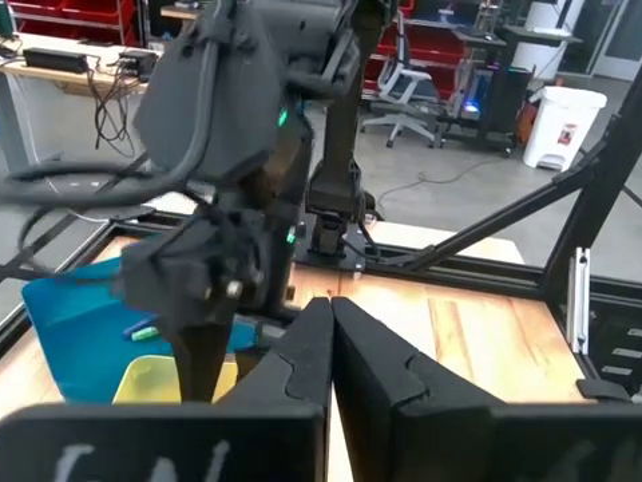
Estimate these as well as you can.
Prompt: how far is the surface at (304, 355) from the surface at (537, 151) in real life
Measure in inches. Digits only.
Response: 162.8

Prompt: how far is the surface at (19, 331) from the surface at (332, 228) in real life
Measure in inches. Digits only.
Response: 17.9

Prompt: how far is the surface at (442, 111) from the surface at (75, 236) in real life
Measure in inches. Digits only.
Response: 132.1

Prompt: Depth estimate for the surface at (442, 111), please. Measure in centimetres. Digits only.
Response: 418.3

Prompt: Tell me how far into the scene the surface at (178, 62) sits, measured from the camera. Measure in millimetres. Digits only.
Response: 190

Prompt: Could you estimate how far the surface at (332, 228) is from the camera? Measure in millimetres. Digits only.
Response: 694

